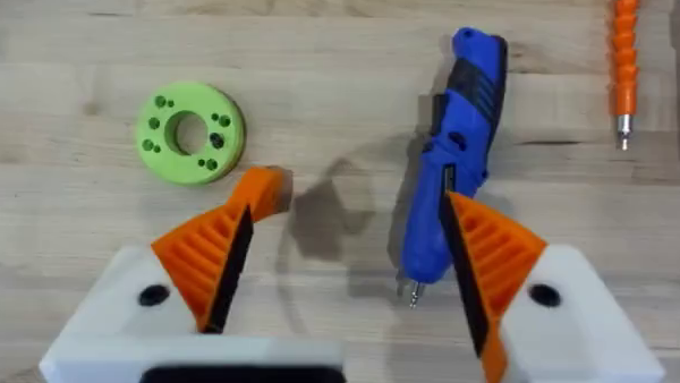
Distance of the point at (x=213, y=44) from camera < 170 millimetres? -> no
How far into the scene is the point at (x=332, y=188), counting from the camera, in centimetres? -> 36.6 centimetres
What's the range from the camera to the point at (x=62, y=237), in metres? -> 0.378 metres
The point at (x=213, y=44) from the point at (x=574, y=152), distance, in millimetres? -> 328 millimetres
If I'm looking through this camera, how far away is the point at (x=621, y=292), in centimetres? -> 35.9 centimetres
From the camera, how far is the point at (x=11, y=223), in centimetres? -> 38.0 centimetres
